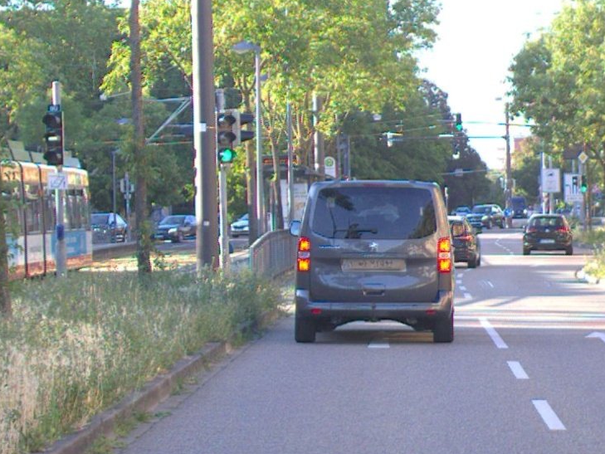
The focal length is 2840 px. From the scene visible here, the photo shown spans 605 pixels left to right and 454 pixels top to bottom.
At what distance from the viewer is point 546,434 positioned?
63.8 feet

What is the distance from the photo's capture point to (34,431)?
15.6 meters

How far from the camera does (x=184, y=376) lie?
77.8 ft

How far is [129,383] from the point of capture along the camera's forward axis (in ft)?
65.6

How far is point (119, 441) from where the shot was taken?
1804 centimetres

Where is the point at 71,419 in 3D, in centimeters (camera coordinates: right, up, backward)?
(-134, -111, -1666)

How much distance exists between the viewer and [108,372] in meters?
19.5

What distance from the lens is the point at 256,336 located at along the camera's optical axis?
3056 centimetres

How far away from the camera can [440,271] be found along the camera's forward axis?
31.9 metres

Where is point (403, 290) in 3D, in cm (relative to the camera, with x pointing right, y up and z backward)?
(114, -71, -3186)

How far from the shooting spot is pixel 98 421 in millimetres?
17991

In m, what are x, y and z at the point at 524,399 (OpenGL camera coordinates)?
(1.78, -1.37, -22.66)
